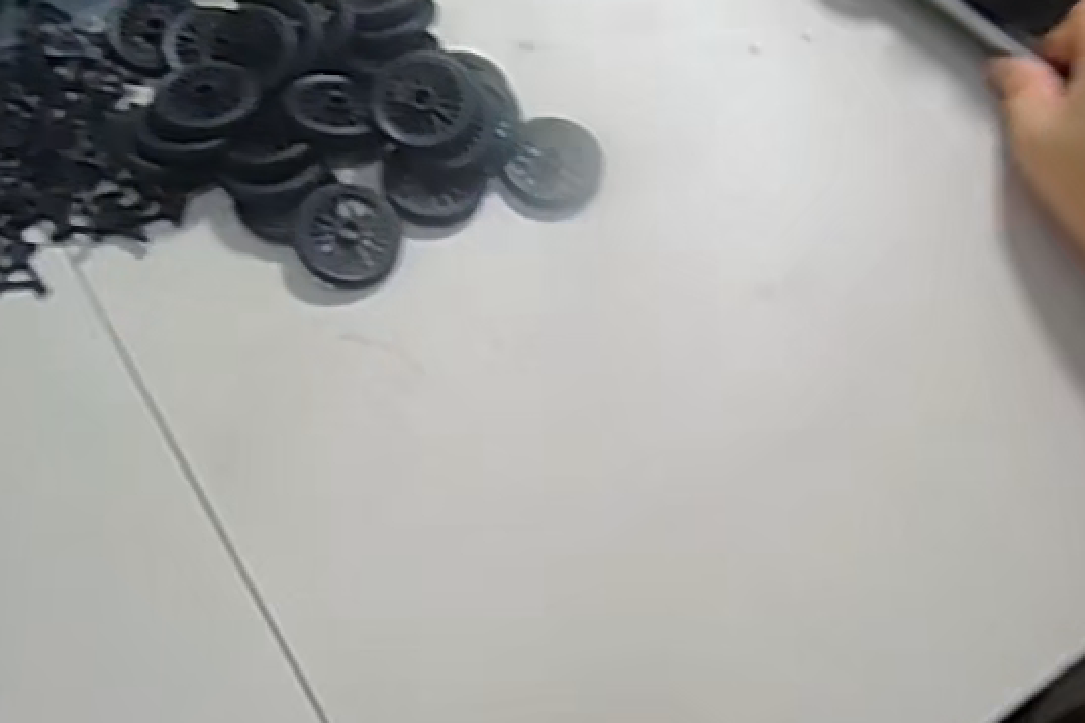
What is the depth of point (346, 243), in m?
0.403
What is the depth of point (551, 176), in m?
0.423
